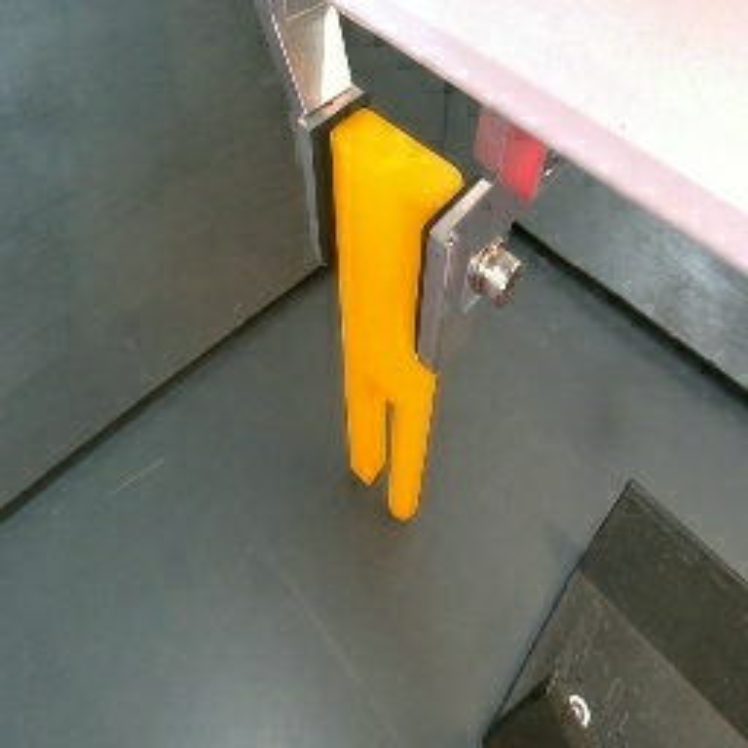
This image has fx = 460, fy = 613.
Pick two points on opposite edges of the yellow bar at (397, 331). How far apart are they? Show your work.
Actual span ≈ 14.4 cm
Edge pixels: (397, 132), (397, 515)
Span in the image = 515 − 132 = 383 px
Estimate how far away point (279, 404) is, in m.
0.27
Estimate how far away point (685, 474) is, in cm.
25.4
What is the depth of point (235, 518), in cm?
23.0
